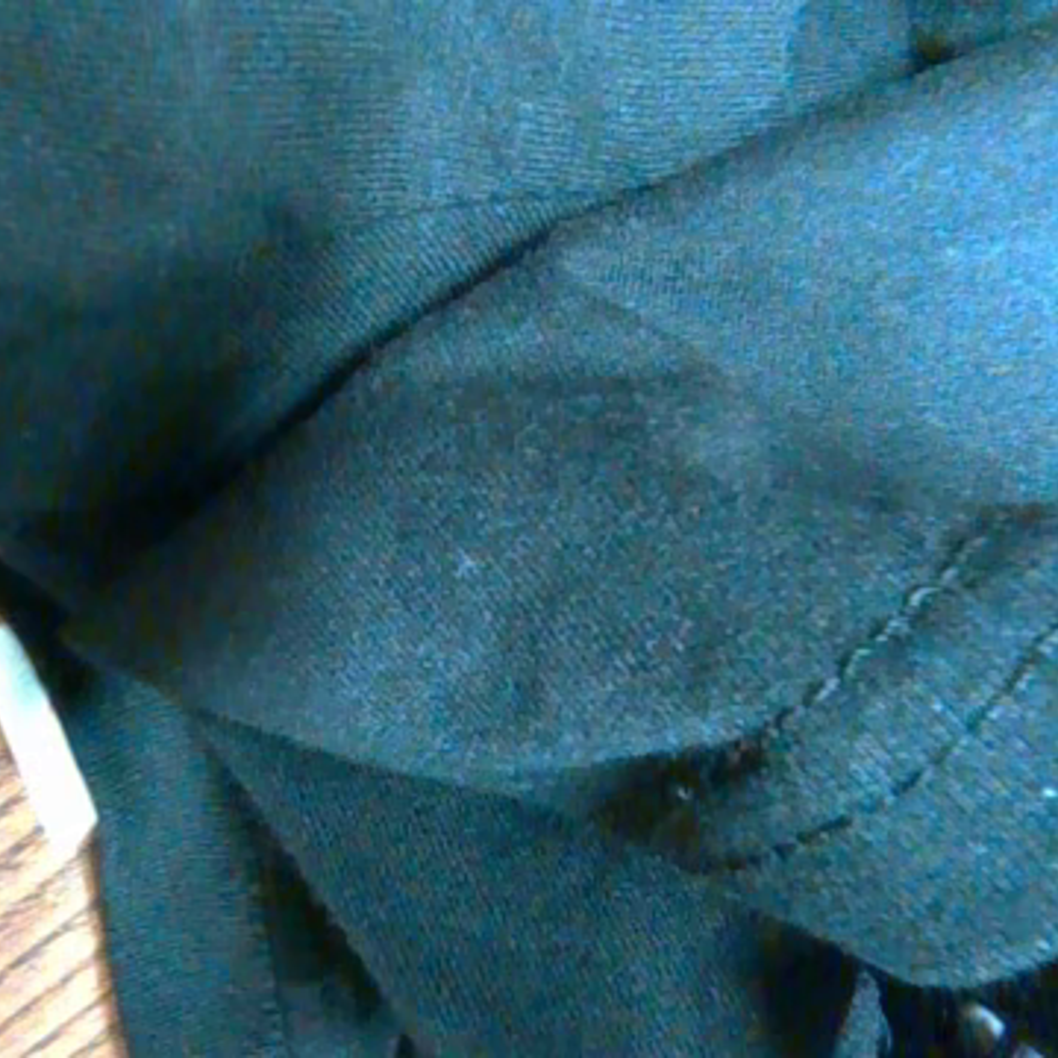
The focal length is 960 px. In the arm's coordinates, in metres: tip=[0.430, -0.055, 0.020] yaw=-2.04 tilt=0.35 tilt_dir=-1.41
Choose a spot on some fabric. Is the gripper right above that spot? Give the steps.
Fabric: at (648, 574)
Where the gripper would land: (411, 868)
Offset right in the image ≈ 0.011 m
Offset up in the image ≈ 0.037 m
Image right, in the arm's axes = (cos(yaw), sin(yaw)) = (cos(-2.04), sin(-2.04)) = (-0.452, -0.892)
Image up, in the arm's axes = (-sin(yaw), cos(yaw)) = (0.892, -0.452)
Move = offset right * image right + offset up * image up = 0.011 * (-0.452, -0.892) + 0.037 * (0.892, -0.452) = (0.028, -0.027) m
Target = tip + move = (0.430, -0.055) + (0.028, -0.027) = (0.458, -0.082) m
Distance to move = sqrt(0.028^2 + (-0.027)^2) = 0.039 m
Lined up (within 0.02 m)? 0.039 >= 0.02, so no
